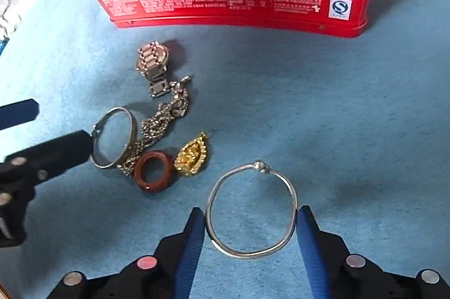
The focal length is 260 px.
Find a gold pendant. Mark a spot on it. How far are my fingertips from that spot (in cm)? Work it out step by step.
Where the fingertips would meet: at (252, 218), depth ≈ 12.9 cm
Gold pendant: at (191, 157), depth ≈ 16.0 cm
Ahead = object depth - fingertip depth = 16.0 - 12.9 = 3.1 cm
Right of the fingertips ≈ -3.8 cm
Down from the fingertips ≈ -3.0 cm
Distance = √(ahead² + right² + down²) = √(3.1² + (-3.8)² + (-3.0)²) = 5.7 cm
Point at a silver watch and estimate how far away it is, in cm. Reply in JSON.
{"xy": [154, 62], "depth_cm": 18.2}
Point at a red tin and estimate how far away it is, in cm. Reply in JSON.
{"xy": [234, 3], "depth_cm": 17.4}
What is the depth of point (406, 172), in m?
0.140
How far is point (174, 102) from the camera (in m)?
0.175
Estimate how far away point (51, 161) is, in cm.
9.4
